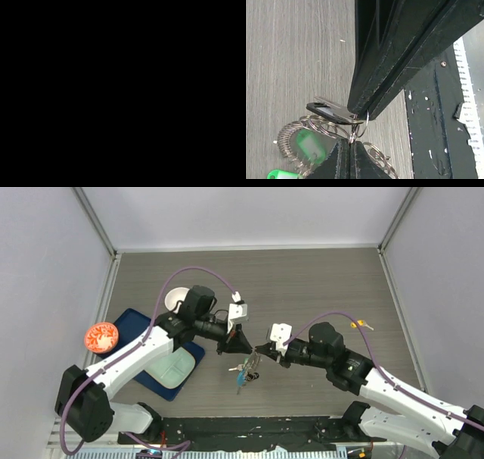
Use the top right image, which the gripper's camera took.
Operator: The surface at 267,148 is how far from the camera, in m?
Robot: roughly 0.304 m
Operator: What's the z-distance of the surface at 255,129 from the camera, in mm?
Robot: roughly 309 mm
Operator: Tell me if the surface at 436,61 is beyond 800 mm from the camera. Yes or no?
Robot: no
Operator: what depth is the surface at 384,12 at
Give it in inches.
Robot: roughly 4.9 in
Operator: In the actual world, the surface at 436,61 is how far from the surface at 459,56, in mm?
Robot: roughly 52 mm
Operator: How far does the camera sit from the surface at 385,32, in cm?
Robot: roughly 12.3 cm
